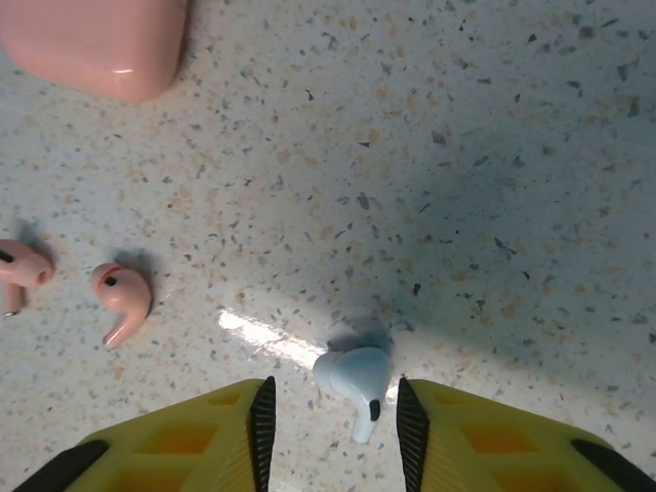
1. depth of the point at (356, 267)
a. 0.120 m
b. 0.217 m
a.
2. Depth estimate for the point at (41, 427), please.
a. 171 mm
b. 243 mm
a.
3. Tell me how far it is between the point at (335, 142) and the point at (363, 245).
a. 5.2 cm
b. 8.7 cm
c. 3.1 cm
c.
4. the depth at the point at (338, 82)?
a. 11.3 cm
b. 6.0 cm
a.
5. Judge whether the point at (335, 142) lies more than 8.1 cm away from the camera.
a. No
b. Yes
b.
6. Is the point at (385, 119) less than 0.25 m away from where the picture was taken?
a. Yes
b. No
a.
